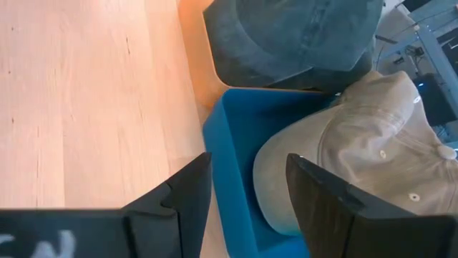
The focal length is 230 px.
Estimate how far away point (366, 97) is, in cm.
25.6
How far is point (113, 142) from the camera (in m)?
0.23
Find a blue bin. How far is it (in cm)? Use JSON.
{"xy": [253, 112], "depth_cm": 32.1}
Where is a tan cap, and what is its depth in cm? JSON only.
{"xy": [368, 139], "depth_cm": 23.4}
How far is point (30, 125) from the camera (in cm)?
20.4
